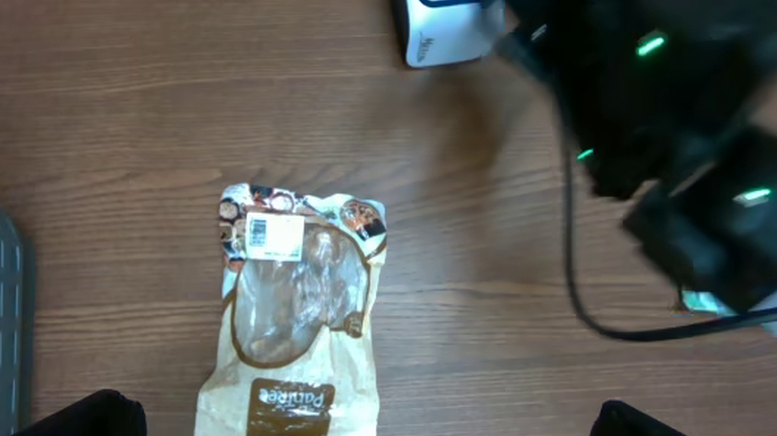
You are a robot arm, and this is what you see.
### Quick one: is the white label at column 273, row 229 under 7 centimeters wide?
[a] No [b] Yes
b

